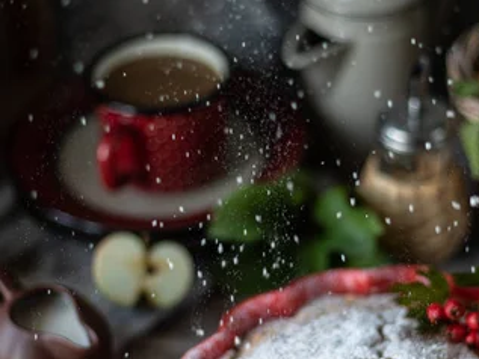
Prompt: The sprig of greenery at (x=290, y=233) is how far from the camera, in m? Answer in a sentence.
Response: The sprig of greenery at (x=290, y=233) lies at roughly 1.13 m from the camera.

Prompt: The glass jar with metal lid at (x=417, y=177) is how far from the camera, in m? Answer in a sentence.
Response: The glass jar with metal lid at (x=417, y=177) lies at roughly 1.12 m from the camera.

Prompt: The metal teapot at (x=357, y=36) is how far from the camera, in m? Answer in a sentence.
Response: The metal teapot at (x=357, y=36) lies at roughly 1.17 m from the camera.

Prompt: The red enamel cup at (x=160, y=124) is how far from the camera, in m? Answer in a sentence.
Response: The red enamel cup at (x=160, y=124) lies at roughly 1.11 m from the camera.

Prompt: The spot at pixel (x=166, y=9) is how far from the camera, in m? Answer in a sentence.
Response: The spot at pixel (x=166, y=9) lies at roughly 1.25 m from the camera.

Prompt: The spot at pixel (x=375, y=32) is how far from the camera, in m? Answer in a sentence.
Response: The spot at pixel (x=375, y=32) lies at roughly 1.17 m from the camera.

